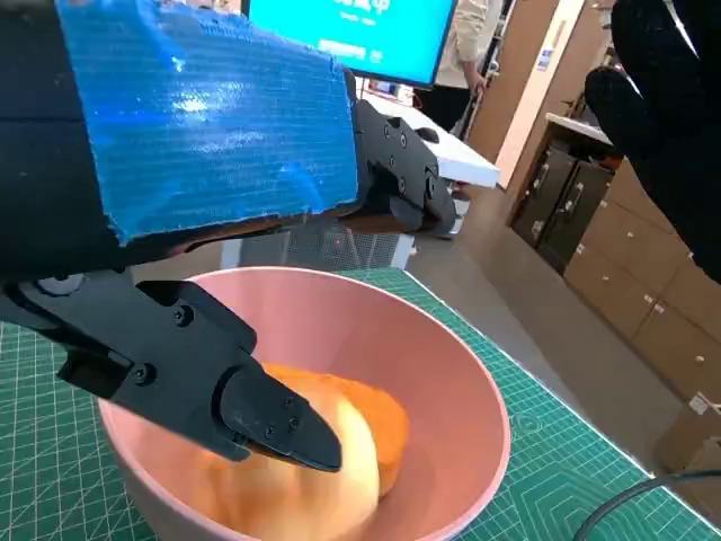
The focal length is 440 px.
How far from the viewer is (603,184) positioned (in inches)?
99.53

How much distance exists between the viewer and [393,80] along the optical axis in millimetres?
1255

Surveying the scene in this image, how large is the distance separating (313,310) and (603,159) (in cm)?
289.2

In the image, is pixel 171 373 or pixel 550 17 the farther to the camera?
pixel 550 17

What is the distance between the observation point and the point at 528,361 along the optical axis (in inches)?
75.06

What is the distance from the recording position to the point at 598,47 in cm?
287.8

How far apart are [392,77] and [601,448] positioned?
44.77 inches

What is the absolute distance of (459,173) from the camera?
1155 millimetres

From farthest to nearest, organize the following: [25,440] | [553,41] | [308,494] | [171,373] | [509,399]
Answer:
[553,41]
[509,399]
[25,440]
[308,494]
[171,373]

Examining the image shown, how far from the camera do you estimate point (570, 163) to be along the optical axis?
9.133ft

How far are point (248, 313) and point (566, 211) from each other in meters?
2.90

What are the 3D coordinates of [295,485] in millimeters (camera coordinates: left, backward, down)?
(25, -175, 84)

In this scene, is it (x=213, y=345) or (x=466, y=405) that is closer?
(x=213, y=345)

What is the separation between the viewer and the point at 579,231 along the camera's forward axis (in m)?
2.69

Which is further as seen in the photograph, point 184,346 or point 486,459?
point 486,459

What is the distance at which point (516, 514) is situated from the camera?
280 mm

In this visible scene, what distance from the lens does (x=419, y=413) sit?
0.27 m

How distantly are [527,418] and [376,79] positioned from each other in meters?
1.10

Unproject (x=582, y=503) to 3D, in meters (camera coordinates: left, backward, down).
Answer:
(-0.154, -0.301, 0.158)

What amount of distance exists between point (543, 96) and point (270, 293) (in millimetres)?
3638

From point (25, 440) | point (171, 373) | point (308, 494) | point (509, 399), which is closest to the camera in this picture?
point (171, 373)

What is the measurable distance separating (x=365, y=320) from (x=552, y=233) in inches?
114.85

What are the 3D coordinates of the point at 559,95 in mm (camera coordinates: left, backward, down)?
(-1464, -3206, -1303)
